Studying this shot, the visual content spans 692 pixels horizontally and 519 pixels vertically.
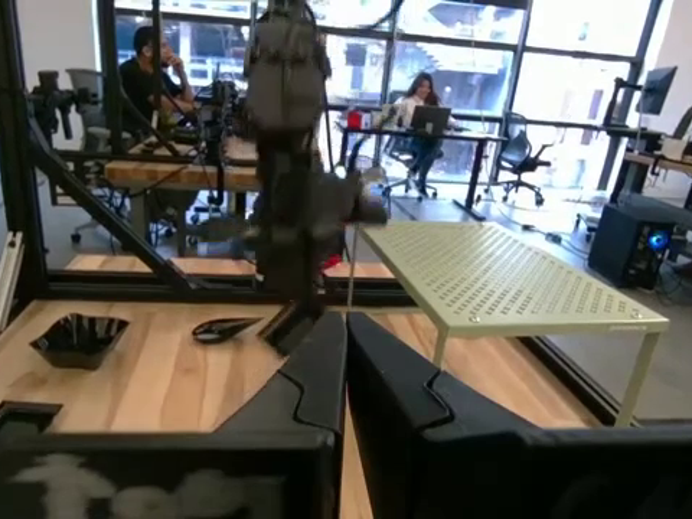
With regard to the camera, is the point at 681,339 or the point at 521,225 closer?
the point at 681,339

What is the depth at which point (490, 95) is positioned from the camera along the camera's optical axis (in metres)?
4.603

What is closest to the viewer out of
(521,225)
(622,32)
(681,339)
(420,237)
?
(420,237)

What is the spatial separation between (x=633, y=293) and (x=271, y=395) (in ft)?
12.703

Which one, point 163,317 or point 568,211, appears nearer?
point 163,317

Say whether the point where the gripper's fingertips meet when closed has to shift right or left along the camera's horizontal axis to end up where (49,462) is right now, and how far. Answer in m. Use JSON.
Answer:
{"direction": "left", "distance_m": 0.024}

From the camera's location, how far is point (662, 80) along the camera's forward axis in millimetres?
3677

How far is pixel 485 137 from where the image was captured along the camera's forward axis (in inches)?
180.59

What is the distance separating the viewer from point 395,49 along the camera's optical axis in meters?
4.342

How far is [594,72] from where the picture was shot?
466.5 centimetres

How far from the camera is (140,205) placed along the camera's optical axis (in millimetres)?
1648

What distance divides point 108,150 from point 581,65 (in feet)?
14.858

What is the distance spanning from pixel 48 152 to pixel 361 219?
451 millimetres

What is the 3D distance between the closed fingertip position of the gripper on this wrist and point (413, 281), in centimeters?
38.7

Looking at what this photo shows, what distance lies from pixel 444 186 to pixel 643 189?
1.681m

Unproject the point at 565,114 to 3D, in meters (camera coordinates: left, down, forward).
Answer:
(-2.151, -1.427, 4.752)

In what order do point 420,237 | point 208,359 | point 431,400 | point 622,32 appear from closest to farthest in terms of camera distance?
point 431,400 → point 208,359 → point 420,237 → point 622,32

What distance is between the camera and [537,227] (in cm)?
434.7

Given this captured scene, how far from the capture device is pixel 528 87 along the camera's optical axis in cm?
463.4

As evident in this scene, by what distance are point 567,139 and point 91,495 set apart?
538.7 centimetres

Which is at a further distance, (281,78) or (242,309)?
(242,309)

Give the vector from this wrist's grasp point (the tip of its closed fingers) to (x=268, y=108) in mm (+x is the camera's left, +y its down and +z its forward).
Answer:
(63, -136, 254)

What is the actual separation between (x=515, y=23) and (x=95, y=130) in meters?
4.013

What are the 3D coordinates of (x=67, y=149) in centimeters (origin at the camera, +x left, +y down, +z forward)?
(115.8, -45.8, 185.2)

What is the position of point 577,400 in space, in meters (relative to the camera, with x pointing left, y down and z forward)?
(-0.278, 0.170, 0.587)

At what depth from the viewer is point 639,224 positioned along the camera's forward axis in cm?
330.9

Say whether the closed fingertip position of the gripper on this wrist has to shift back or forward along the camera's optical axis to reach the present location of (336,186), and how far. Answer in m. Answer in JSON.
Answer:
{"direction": "forward", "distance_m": 0.304}
